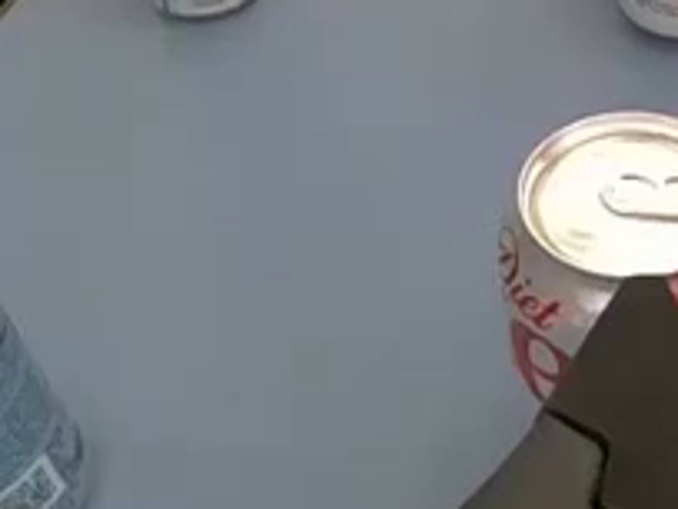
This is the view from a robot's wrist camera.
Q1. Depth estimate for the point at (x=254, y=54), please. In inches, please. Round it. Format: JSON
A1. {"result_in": 20}

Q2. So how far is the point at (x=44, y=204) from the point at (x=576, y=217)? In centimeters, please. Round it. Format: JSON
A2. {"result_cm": 28}

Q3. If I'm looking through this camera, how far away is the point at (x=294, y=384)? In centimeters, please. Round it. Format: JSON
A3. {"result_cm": 38}

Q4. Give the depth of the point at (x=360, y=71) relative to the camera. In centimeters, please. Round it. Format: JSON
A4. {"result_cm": 49}

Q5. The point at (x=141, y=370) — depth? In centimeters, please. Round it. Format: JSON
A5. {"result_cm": 40}

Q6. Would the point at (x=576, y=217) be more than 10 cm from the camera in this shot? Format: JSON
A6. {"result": true}

